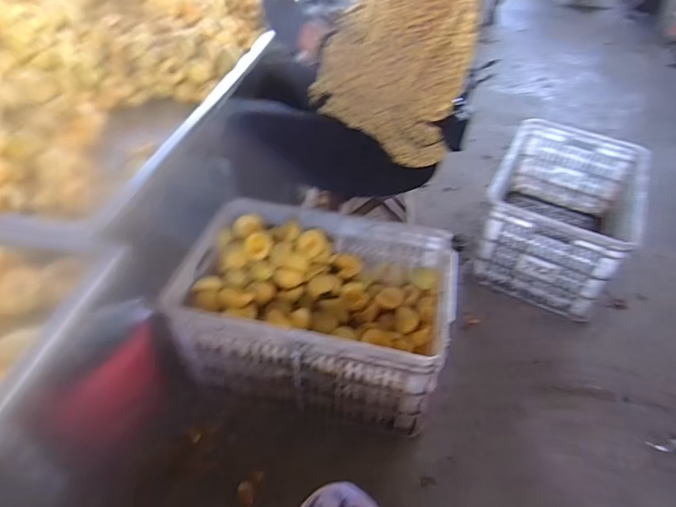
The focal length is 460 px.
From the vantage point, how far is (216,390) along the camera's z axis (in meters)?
0.946

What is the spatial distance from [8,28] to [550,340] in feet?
4.674

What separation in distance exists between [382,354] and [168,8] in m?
1.165

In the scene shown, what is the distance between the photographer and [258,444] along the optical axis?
0.933 metres

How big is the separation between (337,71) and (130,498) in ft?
3.093

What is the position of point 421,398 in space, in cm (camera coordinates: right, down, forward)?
(15.8, 27.3, 85.3)

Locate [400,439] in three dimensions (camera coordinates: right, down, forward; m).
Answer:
(0.120, 0.352, 0.861)

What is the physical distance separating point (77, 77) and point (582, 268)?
1287 millimetres

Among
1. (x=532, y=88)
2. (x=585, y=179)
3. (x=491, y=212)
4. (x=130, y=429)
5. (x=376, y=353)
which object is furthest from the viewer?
(x=532, y=88)

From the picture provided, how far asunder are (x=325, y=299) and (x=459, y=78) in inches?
23.03

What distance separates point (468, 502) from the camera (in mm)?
827

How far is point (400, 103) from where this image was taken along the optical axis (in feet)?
3.264

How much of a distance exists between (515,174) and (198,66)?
111.1 centimetres

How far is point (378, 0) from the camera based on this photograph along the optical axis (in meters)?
0.928

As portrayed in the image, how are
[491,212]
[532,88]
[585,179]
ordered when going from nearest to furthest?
[491,212] < [585,179] < [532,88]

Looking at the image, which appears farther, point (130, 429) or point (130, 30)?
point (130, 30)

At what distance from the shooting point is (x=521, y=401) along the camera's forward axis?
117.5 cm

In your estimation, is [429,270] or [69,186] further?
[429,270]

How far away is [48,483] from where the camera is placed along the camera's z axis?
2.079 ft

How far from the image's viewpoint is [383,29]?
3.000ft

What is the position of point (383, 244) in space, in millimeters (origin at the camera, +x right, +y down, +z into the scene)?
(109, -22, 1067)

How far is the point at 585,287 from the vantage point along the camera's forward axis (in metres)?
1.143

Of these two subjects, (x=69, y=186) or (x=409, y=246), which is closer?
(x=69, y=186)
